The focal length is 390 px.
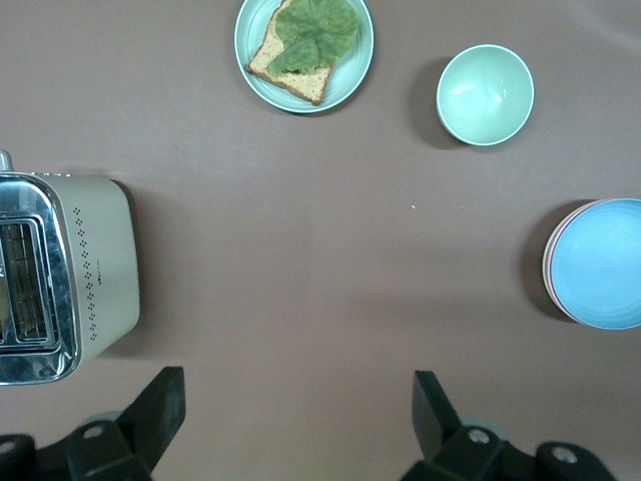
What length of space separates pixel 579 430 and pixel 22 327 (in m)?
0.85

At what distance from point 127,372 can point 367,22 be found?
663 millimetres

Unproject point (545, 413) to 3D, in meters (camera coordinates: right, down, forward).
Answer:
(0.376, 0.285, 0.652)

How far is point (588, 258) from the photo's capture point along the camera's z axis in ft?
1.96

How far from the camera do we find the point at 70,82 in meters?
0.58

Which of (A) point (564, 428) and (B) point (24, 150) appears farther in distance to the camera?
(A) point (564, 428)

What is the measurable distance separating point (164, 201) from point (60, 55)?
10.21 inches

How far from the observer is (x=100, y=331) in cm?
49.9

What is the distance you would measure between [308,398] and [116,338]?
313 mm

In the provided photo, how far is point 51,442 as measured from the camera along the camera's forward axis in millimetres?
656

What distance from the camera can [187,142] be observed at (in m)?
0.59

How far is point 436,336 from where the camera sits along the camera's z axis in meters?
0.63

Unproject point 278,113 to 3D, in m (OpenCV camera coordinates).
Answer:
(-0.067, -0.198, 0.585)

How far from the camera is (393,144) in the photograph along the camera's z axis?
0.59 m

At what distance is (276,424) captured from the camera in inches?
25.73

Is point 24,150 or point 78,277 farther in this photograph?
point 24,150

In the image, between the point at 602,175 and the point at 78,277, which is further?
the point at 602,175
